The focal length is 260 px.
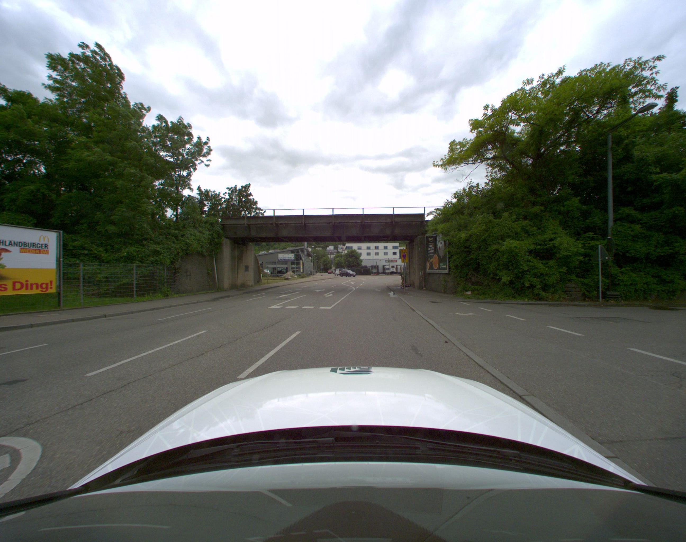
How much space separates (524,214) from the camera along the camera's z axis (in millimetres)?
14263

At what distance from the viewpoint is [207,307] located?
1251cm

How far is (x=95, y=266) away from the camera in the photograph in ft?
50.0

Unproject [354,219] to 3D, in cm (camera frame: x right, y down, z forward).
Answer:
(55, -412, 2155)

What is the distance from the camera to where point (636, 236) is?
482 inches

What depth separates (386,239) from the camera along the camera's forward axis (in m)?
24.7

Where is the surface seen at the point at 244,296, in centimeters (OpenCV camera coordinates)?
(-773, 198, 1918)

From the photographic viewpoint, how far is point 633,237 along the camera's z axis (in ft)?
40.0

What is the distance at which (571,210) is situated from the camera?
44.4ft

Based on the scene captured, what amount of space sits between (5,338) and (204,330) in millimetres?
5073

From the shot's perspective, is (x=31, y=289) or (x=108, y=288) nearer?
(x=31, y=289)

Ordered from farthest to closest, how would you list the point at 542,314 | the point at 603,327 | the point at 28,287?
the point at 28,287 → the point at 542,314 → the point at 603,327

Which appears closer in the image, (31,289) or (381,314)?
(381,314)

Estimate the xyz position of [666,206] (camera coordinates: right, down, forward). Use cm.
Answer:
(1475, -288, 1188)

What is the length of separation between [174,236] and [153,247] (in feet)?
6.07

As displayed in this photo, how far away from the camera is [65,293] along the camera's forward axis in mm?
13428

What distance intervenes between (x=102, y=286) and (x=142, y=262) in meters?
2.32

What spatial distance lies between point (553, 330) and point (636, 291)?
9.97 m

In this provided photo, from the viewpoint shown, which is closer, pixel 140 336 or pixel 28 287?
pixel 140 336

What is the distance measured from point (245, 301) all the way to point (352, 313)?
8.31 metres

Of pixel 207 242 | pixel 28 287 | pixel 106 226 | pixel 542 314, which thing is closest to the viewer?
pixel 542 314

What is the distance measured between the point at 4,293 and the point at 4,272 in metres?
0.76

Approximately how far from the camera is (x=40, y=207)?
52.9 feet
